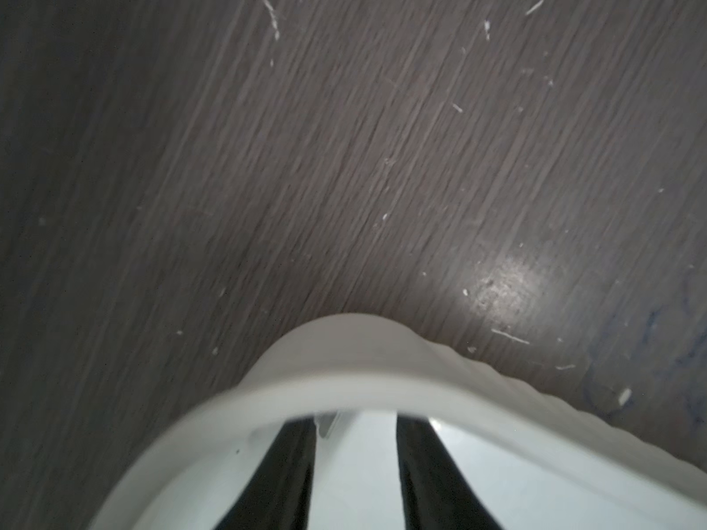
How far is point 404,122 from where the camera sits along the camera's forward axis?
0.10 m

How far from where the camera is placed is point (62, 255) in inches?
4.00

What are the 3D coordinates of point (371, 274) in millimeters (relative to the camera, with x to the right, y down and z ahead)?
(7, 3, 109)

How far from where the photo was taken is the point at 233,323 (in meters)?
0.11

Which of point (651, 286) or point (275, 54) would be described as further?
point (651, 286)

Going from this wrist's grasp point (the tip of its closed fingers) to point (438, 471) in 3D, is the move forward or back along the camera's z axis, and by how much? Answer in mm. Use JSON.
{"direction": "back", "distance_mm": 30}

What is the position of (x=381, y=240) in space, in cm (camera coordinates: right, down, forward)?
(1.0, -0.8, 10.7)

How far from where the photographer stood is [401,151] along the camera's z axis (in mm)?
103

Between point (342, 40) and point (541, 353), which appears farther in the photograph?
point (541, 353)

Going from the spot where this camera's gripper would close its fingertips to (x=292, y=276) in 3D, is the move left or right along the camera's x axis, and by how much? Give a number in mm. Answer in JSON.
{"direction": "left", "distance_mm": 21}

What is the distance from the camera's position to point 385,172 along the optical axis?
0.10 m

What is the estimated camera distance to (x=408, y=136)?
4.01 inches

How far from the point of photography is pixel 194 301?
10.7cm

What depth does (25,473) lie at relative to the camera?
11.3cm

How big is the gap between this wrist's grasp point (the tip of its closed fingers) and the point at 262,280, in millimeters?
54

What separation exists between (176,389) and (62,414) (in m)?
0.04

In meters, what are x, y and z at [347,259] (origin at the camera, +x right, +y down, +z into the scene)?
(-0.002, -0.002, 0.108)

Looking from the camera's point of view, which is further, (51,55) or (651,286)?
(651,286)

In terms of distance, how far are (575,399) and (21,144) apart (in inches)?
8.61

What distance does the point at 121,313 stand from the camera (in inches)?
4.18

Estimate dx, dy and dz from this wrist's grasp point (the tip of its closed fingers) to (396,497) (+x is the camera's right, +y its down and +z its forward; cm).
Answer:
(1.9, 4.4, 3.0)

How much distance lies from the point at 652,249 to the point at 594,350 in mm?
42

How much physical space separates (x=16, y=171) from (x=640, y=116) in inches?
8.53

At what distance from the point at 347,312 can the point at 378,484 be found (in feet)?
0.24
